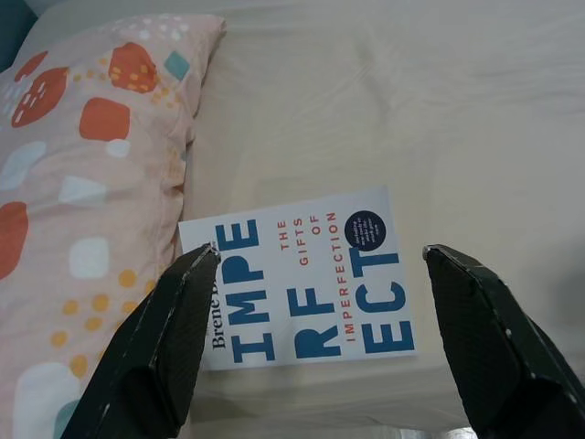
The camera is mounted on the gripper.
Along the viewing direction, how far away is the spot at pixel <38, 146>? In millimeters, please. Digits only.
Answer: 366
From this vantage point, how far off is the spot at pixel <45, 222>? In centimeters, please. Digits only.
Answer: 31.9
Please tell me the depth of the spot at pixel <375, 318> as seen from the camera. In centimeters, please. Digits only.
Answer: 28.8
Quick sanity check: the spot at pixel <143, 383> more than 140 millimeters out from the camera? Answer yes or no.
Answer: No
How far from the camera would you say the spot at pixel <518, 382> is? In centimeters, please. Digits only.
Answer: 6.7
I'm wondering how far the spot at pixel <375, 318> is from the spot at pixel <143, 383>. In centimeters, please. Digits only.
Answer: 24.1
